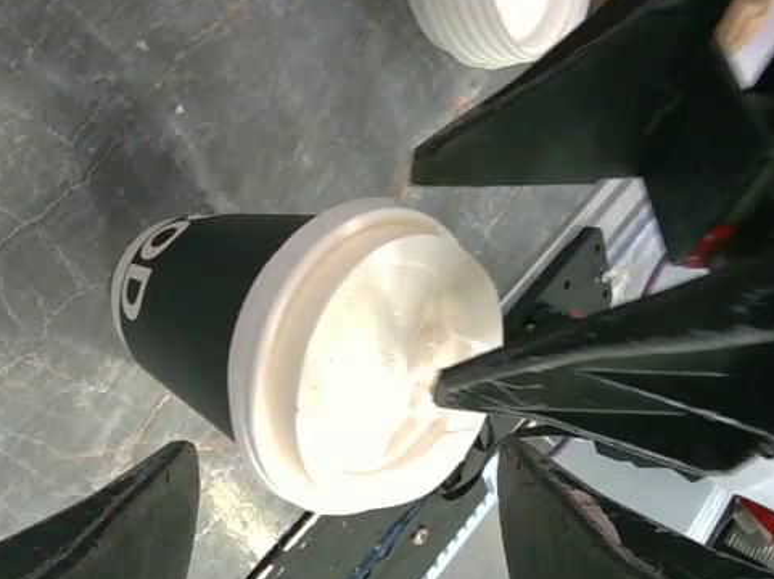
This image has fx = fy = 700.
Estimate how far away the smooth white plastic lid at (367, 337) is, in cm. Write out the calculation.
Real size ~ 8.3 cm
Edge pixels: (326, 513), (398, 206)
Size in the image = sqrt((398 - 326)**2 + (513 - 206)**2) = 315 px
Distance = focal length * real size / size in the image = 700 * 8.3 / 315 = 18.4 cm
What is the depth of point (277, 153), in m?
0.285
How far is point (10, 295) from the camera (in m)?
0.228
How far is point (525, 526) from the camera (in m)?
0.124
